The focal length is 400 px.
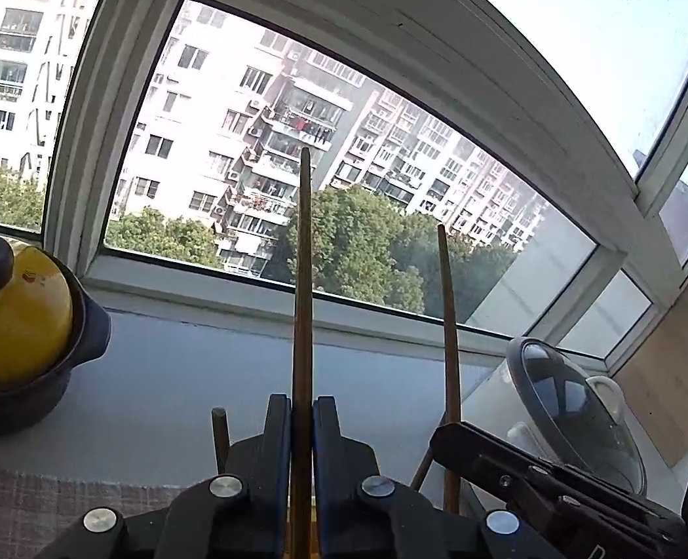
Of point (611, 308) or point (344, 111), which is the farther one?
point (611, 308)

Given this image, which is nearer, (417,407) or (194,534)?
(194,534)

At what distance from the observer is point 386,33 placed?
0.300 m

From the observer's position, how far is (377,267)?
0.565 m

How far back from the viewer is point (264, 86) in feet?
1.167

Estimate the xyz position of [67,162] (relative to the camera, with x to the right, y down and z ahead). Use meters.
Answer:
(-0.240, -0.109, 0.285)

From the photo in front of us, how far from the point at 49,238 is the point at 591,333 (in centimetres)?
130.6

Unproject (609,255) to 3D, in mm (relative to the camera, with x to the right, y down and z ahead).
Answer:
(563, -59, 719)

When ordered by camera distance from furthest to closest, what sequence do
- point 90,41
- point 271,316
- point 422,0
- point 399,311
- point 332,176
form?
point 399,311, point 271,316, point 332,176, point 422,0, point 90,41

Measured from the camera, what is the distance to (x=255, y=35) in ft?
1.046

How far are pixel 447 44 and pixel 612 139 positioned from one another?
0.473 meters

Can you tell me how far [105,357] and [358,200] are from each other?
0.333 meters

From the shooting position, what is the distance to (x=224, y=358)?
405mm

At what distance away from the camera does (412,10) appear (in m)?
0.289

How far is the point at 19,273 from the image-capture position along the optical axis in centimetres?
21.1

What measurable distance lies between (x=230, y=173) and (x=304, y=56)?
0.144 metres

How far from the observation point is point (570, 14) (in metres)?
0.406

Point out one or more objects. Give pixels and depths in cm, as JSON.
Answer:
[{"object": "wooden chopstick", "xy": [302, 311], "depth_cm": 14.1}, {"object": "grey ledge", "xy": [166, 390], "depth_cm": 33.0}]
